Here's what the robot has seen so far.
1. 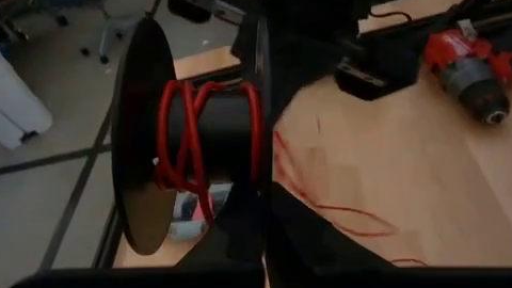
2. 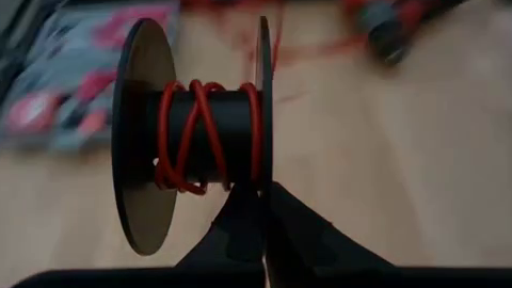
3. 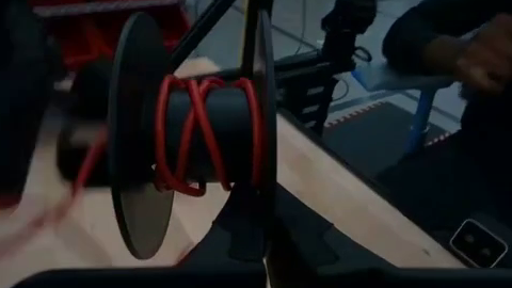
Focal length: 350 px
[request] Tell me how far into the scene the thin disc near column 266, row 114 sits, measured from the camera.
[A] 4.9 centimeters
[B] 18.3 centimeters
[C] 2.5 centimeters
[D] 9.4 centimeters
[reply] D
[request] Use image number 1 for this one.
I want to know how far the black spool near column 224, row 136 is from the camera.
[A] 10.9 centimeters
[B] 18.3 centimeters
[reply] A
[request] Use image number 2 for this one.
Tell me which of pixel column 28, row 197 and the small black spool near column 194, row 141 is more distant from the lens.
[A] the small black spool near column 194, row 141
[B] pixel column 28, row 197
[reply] B
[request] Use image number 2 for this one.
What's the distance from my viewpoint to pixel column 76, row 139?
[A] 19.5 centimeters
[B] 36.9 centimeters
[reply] B
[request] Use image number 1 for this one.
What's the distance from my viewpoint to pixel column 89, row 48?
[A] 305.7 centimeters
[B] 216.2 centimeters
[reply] A
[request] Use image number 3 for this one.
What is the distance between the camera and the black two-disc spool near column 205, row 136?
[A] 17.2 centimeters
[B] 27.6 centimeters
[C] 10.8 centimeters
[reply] C
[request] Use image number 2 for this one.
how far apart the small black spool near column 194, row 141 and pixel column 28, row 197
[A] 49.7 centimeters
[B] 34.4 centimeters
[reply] B
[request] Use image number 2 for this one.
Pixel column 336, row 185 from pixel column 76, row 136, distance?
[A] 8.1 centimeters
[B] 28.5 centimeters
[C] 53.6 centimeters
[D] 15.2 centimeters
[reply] B
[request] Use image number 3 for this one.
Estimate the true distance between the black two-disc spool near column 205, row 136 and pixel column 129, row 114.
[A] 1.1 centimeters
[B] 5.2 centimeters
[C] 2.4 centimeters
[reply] C
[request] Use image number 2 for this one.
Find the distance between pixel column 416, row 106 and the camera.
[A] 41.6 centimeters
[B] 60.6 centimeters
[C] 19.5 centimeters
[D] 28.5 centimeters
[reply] A
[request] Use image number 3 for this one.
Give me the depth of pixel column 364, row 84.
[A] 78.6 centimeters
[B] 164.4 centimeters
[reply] A
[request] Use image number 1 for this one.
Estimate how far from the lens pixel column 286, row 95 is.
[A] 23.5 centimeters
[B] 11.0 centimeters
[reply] A
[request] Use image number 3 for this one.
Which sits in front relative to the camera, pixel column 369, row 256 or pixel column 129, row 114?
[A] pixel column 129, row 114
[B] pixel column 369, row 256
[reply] B
